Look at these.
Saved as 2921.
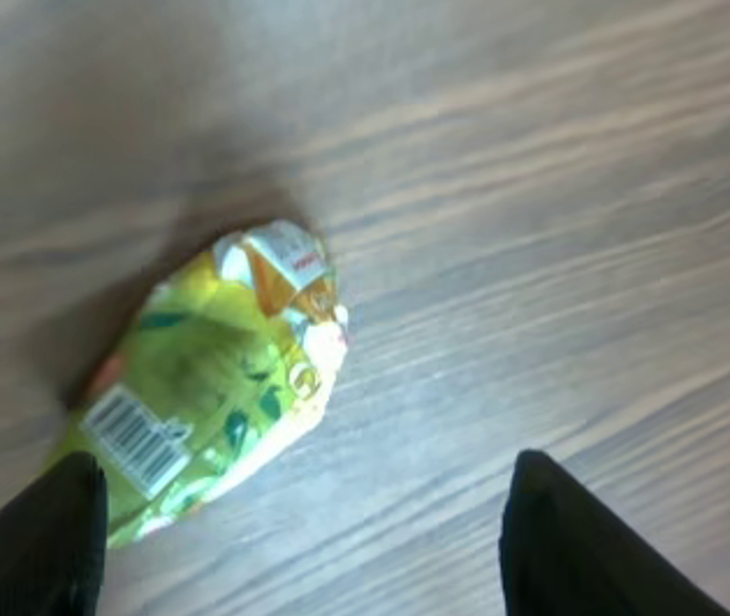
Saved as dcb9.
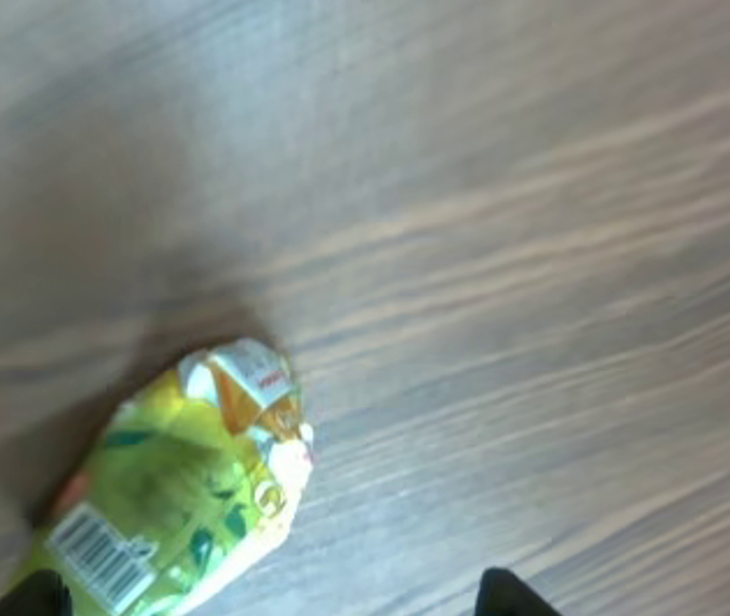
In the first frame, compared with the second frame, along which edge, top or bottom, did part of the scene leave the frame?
top
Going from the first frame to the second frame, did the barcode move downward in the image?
yes
